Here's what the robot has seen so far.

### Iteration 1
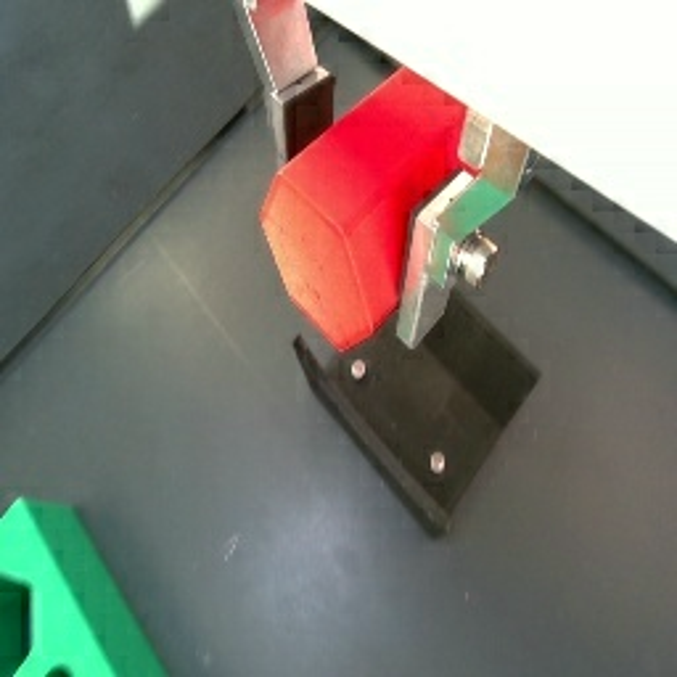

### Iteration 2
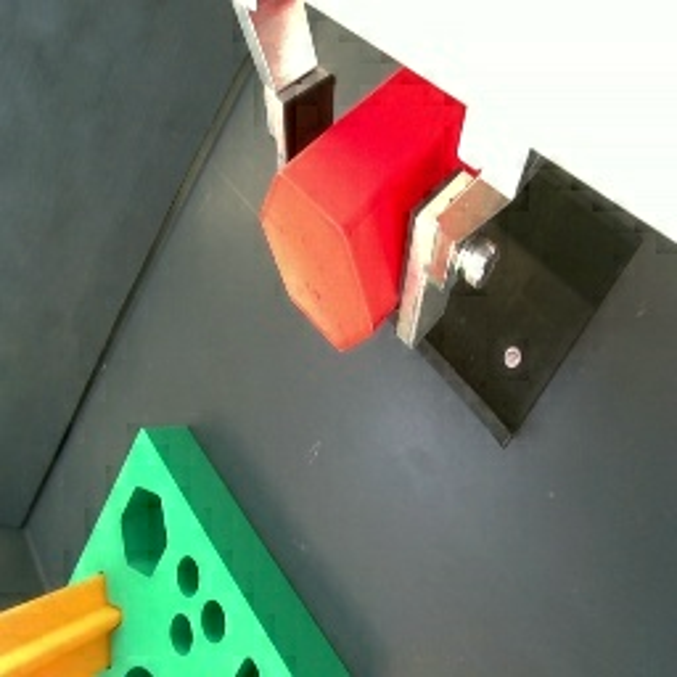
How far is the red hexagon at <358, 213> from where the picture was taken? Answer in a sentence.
The camera is 110 millimetres from the red hexagon at <358, 213>.
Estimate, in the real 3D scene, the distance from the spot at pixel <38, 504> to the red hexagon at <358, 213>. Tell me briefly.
Estimated: 517 millimetres.
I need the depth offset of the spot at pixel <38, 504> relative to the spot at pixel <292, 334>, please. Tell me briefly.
By about 126 millimetres.
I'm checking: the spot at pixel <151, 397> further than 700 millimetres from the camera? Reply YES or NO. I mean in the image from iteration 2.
NO
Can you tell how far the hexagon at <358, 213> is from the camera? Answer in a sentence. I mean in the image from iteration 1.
I'd estimate 111 millimetres.
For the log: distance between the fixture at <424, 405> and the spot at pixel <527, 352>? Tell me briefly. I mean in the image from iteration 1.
Roughly 86 millimetres.
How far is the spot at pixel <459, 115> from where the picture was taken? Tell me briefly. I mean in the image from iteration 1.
131 millimetres.
